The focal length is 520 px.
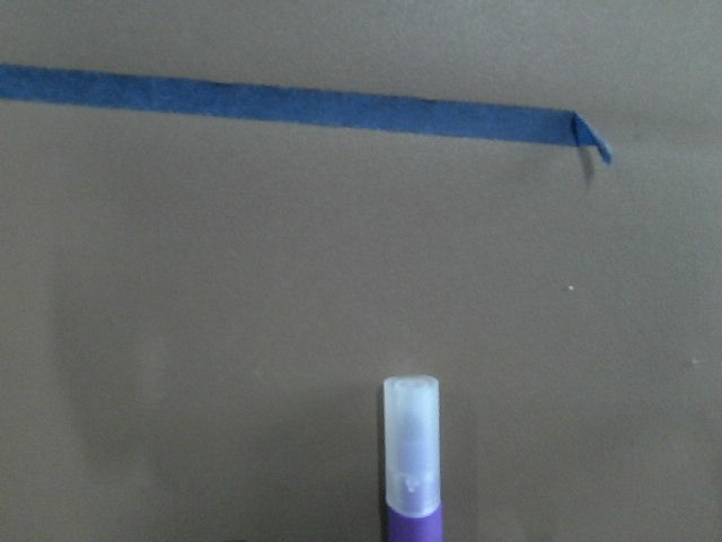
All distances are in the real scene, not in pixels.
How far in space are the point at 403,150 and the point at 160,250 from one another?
0.252 ft

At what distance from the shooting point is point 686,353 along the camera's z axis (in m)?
0.155

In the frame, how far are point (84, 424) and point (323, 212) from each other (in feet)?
0.316

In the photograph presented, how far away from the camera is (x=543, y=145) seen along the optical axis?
0.151 metres

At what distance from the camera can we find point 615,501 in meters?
0.158

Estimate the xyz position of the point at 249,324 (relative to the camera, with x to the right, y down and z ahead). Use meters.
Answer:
(-0.033, 0.016, 0.155)

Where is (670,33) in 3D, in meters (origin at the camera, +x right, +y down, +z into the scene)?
(0.088, -0.068, 0.149)

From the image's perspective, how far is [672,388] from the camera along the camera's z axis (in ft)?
0.510

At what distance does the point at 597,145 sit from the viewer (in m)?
0.149

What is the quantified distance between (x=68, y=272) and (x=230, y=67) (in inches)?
3.03

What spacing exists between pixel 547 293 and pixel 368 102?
7.7 centimetres

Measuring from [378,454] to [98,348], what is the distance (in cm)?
9.0

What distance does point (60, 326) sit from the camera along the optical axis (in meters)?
0.155

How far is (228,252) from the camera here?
15.4 centimetres

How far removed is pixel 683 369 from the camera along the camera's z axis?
0.509ft

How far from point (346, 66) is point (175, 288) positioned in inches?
3.23

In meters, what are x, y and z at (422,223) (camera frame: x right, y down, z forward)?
(0.018, -0.014, 0.153)

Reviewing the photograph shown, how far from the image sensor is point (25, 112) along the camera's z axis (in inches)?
5.96
